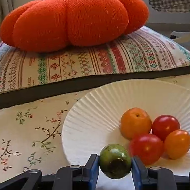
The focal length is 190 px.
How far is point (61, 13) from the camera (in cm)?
30.2
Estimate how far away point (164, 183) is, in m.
0.09
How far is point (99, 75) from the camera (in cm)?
34.1
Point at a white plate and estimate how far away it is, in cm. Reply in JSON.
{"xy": [94, 104], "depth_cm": 27.0}
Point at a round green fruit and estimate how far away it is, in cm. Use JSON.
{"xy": [115, 162], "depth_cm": 14.1}
